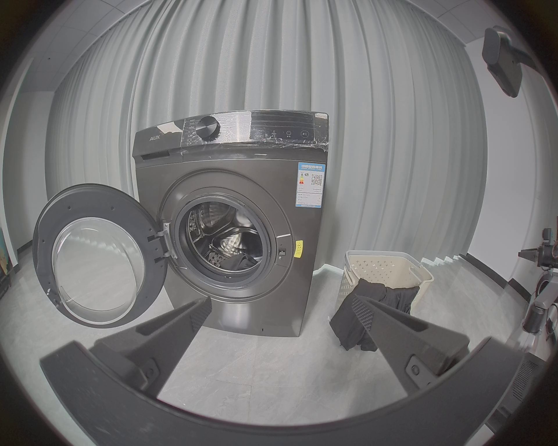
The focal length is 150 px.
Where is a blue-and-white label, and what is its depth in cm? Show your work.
Position in the image: (311, 177)
Edges: (308, 207), (312, 162)
Size in pixels = √((312 - 308)² + (207 - 162)²) = 45 px
Actual size ≈ 11.0 cm
Depth = focal length × actual size / size in pixels = 150 × 11.0 / 45 = 36.7 cm
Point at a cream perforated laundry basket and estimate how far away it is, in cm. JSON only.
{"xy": [396, 270], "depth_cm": 66.5}
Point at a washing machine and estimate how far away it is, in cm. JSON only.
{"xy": [223, 223], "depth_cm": 73.6}
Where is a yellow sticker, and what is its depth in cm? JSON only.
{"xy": [299, 242], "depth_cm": 41.1}
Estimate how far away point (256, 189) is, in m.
0.376
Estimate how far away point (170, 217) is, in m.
0.421
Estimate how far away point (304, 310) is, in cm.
50.4
